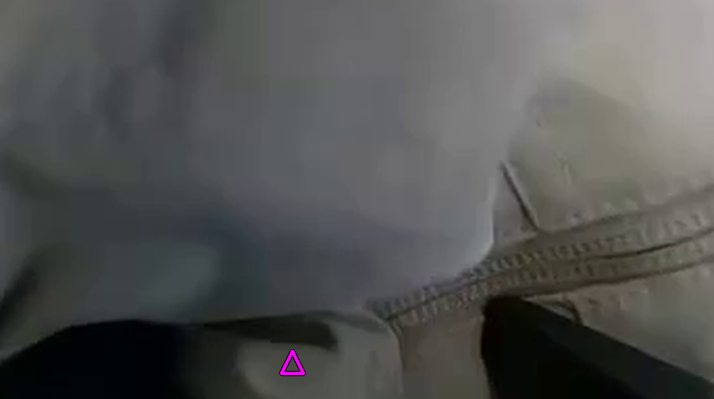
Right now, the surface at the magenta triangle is 0.7 inches from the gripper tips.
